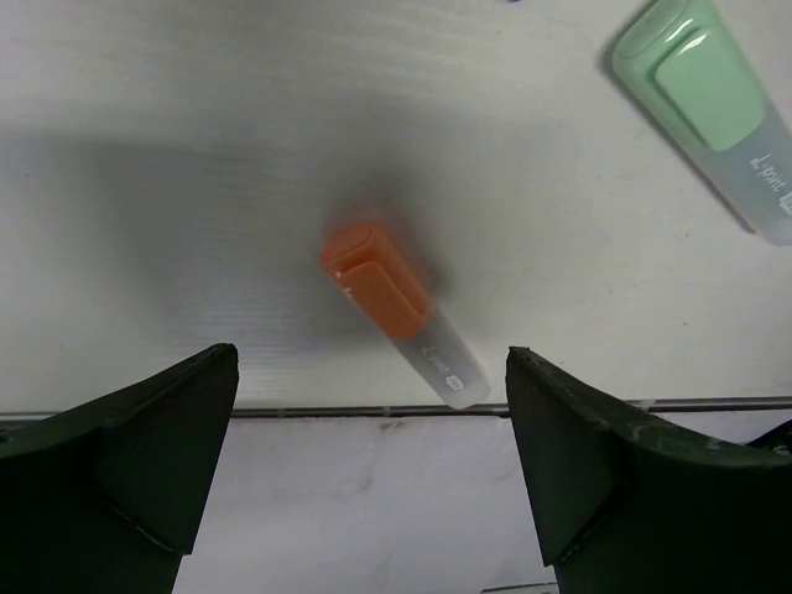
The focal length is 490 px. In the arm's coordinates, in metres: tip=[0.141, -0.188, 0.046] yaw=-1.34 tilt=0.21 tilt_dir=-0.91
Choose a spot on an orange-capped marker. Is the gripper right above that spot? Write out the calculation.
Orange-capped marker: at (394, 309)
Where the gripper would land: (359, 308)
Gap right in the picture ≈ 0.012 m
Gap up in the picture ≈ -0.002 m
Picture right, in the arm's axes = (cos(yaw), sin(yaw)) = (cos(-1.34), sin(-1.34)) = (0.229, -0.973)
Picture up, in the arm's axes = (-sin(yaw), cos(yaw)) = (0.973, 0.229)
Move = gap right · picture right + gap up · picture up = 0.012 · (0.229, -0.973) + (-0.002) · (0.973, 0.229) = (0.001, -0.012) m
Goal = tip + move = (0.141, -0.188) + (0.001, -0.012) = (0.142, -0.200) m
Distance to move = √(0.001² + (-0.012)²) = 0.012 m
Lined up (within 0.02 m)? 0.012 < 0.02, so yes
